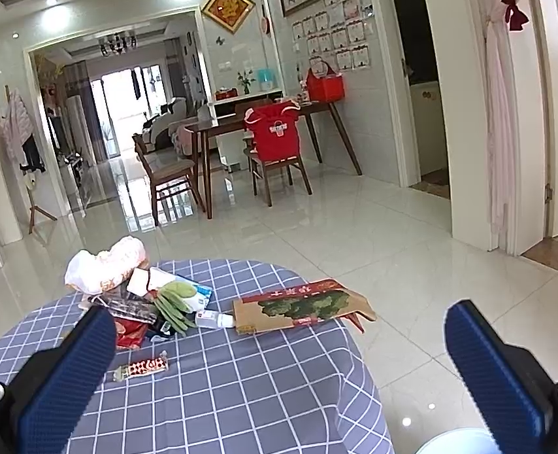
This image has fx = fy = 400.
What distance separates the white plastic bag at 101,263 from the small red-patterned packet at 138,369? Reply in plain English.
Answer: The Euclidean distance from the white plastic bag at 101,263 to the small red-patterned packet at 138,369 measures 0.179 m.
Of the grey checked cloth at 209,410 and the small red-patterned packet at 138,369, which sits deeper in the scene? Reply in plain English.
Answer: In this photo, of the grey checked cloth at 209,410 and the small red-patterned packet at 138,369, the more distant one is the small red-patterned packet.
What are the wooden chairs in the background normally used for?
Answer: Sitting on
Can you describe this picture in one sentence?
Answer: Two dark blue gripper fingers frame a checked cloth-covered table holding a pile of assorted items and a flattened cardboard piece, with a tiled room, a dining table and chairs behind it.
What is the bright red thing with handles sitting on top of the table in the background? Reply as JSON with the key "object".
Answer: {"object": "bag"}
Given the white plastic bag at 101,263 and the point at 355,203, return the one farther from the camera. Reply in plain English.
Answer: For the white plastic bag at 101,263 versus the point at 355,203, the deeper object is the point at 355,203.
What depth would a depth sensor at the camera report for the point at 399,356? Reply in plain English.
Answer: The point at 399,356 is at a depth of 1.413 m.
